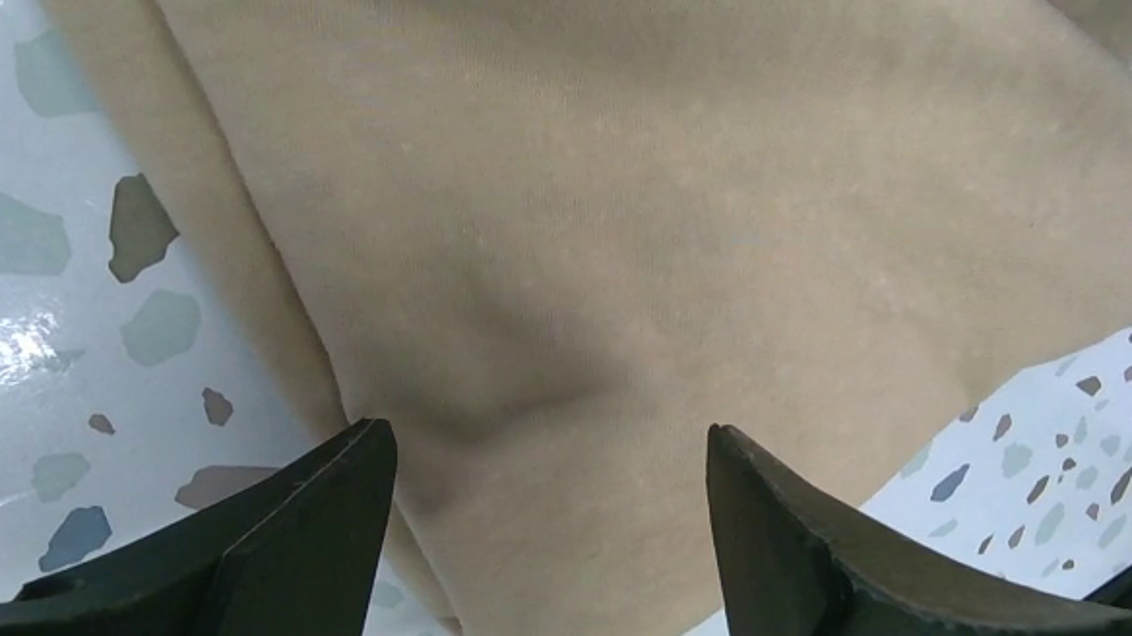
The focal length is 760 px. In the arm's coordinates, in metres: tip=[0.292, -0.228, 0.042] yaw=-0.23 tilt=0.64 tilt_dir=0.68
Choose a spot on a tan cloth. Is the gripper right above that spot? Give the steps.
Tan cloth: at (623, 146)
Going straight down, the gripper lands at: (517, 400)
Gap right in the image ≈ 0.026 m
Gap up in the image ≈ 0.053 m
Image right, in the arm's axes = (cos(yaw), sin(yaw)) = (cos(-0.23), sin(-0.23)) = (0.974, -0.228)
Image up, in the arm's axes = (-sin(yaw), cos(yaw)) = (0.228, 0.974)
Move = gap right × image right + gap up × image up = 0.026 × (0.974, -0.228) + 0.053 × (0.228, 0.974) = (0.037, 0.046) m
New position = tip + move = (0.292, -0.228) + (0.037, 0.046) = (0.329, -0.182) m
Distance to move = √(0.037² + 0.046²) = 0.059 m
Lined up (within 0.02 m)? 0.059 ≥ 0.02, so no
